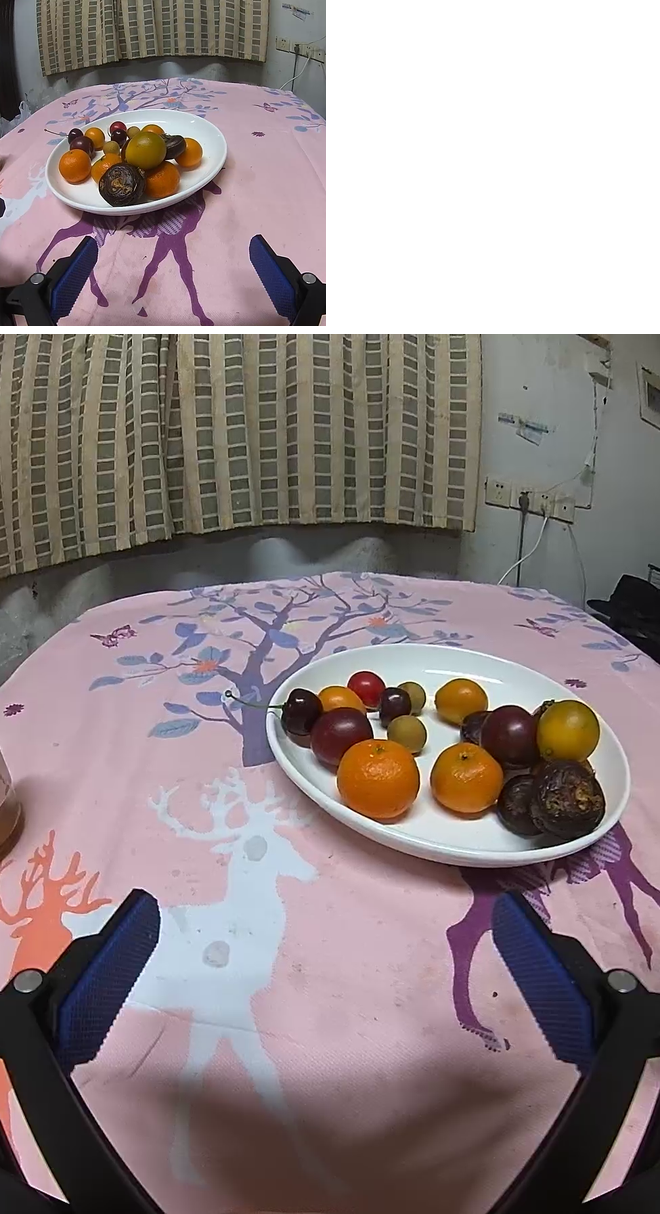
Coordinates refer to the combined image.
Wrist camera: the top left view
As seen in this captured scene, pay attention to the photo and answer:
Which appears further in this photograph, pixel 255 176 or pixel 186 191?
pixel 255 176

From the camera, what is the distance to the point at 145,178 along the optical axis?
202mm

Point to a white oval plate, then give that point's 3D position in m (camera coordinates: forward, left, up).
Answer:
(205, 131), at (0.307, -0.067, 0.050)

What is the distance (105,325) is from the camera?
0.356 ft

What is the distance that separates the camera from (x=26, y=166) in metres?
0.310

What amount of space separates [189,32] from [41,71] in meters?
1.116

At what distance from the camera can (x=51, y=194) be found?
9.53 inches

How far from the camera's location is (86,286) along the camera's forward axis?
0.455 ft

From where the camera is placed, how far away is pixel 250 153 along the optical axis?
0.933 ft

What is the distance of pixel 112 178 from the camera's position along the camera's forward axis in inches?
6.93

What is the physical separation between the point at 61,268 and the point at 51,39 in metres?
1.502

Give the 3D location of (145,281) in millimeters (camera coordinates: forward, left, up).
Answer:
(144, 15, -98)

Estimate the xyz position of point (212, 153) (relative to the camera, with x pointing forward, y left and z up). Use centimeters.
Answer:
(26.9, -6.8, 1.5)

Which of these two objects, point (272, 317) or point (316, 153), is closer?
point (272, 317)

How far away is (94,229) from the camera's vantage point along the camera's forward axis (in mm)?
192

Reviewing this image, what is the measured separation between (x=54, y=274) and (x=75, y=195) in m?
0.172

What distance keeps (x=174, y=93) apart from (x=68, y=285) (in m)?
0.571

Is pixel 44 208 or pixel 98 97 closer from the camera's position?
pixel 44 208
